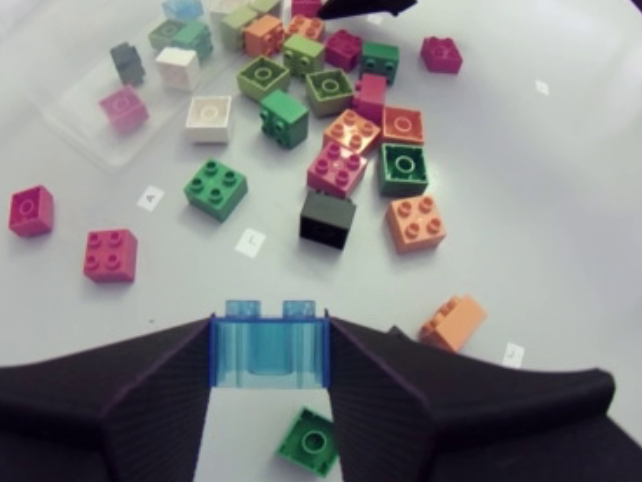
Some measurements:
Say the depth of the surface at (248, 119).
Around 306 mm

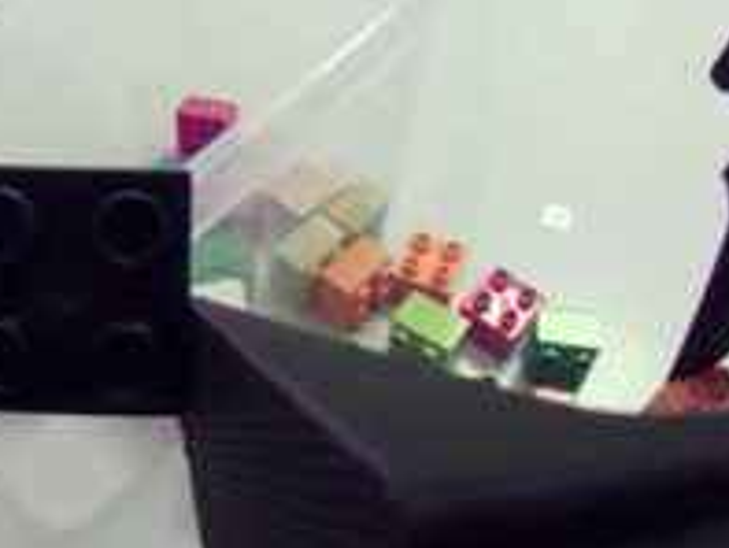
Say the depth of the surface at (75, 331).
Around 100 mm

